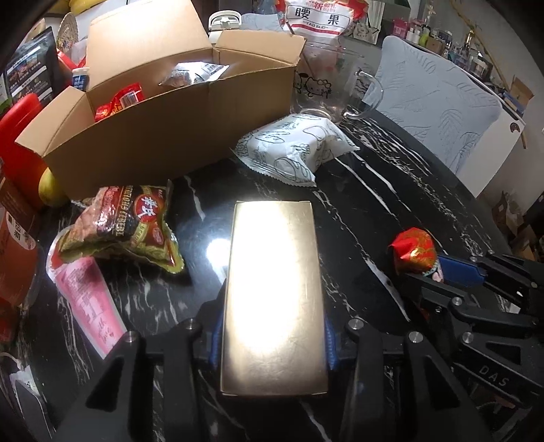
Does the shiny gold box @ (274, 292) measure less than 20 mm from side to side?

No

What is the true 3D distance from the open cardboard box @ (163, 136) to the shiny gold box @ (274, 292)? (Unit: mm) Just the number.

139

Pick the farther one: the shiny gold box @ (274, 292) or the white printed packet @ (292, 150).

white printed packet

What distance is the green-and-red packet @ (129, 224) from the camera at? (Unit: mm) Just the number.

108

